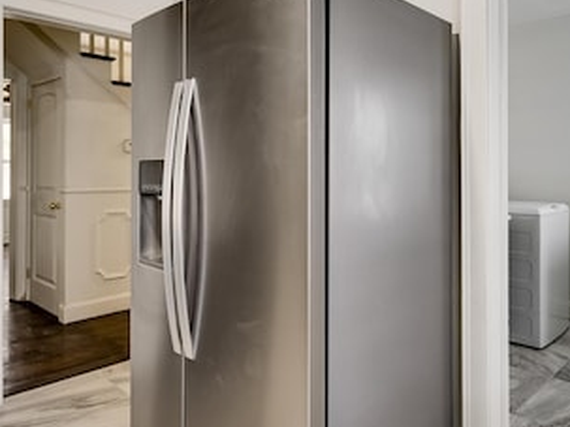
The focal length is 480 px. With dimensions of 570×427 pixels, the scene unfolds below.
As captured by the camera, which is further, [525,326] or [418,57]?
[525,326]

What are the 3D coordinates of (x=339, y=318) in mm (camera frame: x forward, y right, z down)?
(1322, 147, 279)

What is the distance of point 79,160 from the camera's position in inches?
155

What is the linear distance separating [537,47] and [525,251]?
1815mm

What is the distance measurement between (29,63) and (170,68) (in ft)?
10.7

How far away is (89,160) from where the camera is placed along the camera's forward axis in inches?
158

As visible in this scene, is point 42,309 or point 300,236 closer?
point 300,236

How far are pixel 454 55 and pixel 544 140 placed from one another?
2.58m

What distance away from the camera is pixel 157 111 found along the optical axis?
64.8 inches

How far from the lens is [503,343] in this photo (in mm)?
1847

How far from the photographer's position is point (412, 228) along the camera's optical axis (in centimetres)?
159

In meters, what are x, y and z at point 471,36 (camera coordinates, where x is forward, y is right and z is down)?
(1.74, 0.69, -0.66)

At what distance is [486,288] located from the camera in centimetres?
179

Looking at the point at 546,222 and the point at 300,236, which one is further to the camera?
the point at 546,222

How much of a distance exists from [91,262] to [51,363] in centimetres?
112

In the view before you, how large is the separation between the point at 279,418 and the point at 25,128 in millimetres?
4106

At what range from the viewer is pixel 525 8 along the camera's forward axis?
3578 mm

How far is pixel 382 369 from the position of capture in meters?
1.48

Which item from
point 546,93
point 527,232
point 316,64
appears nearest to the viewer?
point 316,64

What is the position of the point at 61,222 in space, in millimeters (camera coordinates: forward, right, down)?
(3939, -1840, 62)

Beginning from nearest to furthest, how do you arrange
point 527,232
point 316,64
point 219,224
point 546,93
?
point 316,64, point 219,224, point 527,232, point 546,93

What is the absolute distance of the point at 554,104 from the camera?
3.84 m

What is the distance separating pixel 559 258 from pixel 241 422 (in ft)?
9.60
